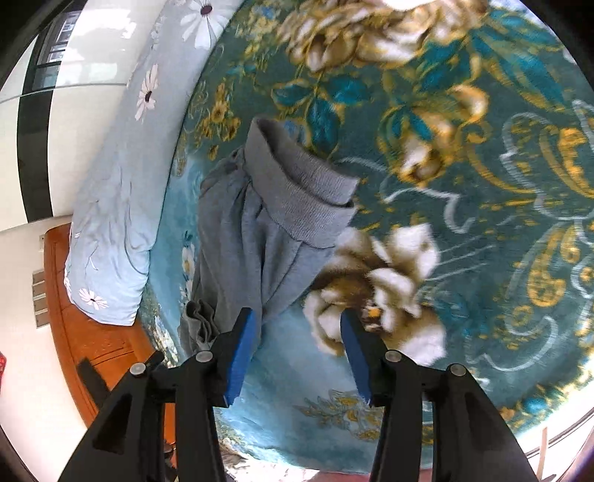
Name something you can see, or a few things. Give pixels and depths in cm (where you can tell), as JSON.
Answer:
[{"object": "light blue daisy-print duvet", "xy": [122, 193], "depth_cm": 61.7}, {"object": "ribbed waistband", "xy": [304, 189], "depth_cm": 16.5}, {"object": "teal floral blanket", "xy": [483, 185], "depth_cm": 11.6}, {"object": "orange wooden headboard", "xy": [85, 334]}, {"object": "bunched leg cuffs", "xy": [200, 323]}]

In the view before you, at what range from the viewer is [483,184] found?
0.115 metres

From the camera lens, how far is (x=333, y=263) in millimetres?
214

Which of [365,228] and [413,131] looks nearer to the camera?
[413,131]

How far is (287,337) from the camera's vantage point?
0.277 metres

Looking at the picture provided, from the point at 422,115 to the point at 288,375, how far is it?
34.3 cm

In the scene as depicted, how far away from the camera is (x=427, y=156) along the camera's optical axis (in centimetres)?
14.0

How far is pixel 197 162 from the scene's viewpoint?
1.140 ft

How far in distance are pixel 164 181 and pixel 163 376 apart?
49.8 centimetres

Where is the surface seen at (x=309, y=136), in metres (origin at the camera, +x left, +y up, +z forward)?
(-0.014, 0.114, 0.203)

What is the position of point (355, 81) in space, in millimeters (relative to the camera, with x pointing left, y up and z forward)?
(-54, 155, 157)

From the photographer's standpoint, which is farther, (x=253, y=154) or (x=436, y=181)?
(x=253, y=154)

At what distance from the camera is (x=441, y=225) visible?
0.476 feet

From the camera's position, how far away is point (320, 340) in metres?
0.243

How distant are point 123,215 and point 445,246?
0.820m

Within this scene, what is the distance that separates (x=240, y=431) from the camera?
50.5 cm

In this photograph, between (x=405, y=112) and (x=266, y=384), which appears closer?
(x=405, y=112)

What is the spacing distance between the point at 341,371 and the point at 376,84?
293mm
